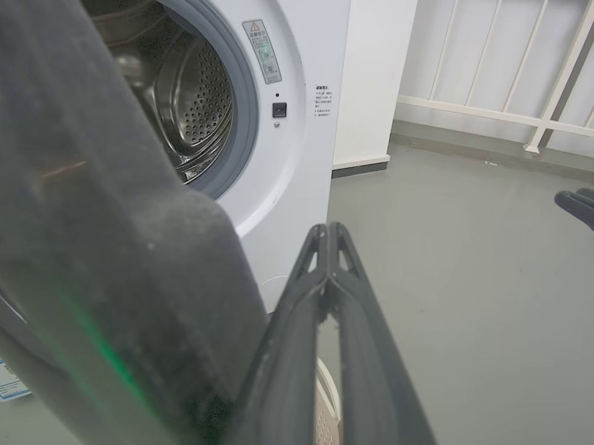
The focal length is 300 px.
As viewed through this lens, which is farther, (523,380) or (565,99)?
(565,99)

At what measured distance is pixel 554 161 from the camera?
1.54 metres

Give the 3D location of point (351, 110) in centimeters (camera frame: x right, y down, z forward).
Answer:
(21.2, -44.2, 117.4)

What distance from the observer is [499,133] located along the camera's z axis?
5.565 ft

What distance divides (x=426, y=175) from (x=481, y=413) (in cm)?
107.8

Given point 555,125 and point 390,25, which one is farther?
point 555,125

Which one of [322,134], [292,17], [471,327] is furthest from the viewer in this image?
[471,327]

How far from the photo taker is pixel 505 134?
1.68m

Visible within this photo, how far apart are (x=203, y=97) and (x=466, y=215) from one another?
39.44 inches

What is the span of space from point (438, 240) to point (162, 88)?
3.001 feet

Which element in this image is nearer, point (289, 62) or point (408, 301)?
point (289, 62)

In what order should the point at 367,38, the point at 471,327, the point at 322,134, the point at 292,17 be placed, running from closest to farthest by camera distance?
1. the point at 292,17
2. the point at 322,134
3. the point at 471,327
4. the point at 367,38

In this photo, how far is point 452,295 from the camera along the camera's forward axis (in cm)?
79.3

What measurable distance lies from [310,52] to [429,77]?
1.63 metres

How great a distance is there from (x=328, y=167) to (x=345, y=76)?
711 millimetres

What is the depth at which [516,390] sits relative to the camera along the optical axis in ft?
1.90

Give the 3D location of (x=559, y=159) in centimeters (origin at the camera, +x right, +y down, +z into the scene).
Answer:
(150.6, -36.2, 154.9)

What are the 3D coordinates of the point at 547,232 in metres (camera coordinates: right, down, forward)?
(0.941, 0.041, 1.030)

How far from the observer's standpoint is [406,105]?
185.0 centimetres

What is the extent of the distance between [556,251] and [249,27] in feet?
3.79

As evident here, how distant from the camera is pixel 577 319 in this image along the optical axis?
0.71 meters

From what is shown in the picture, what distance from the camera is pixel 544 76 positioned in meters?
1.41

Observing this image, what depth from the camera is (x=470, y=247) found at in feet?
3.16
